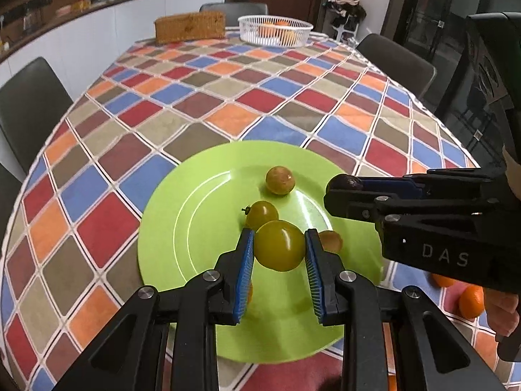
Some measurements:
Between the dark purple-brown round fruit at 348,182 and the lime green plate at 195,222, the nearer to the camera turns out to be the dark purple-brown round fruit.
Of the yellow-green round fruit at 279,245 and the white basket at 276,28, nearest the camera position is the yellow-green round fruit.
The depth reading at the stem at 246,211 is 18.9 centimetres.
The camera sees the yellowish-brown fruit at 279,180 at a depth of 21.1 centimetres.
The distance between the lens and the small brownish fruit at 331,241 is 17.2 centimetres.
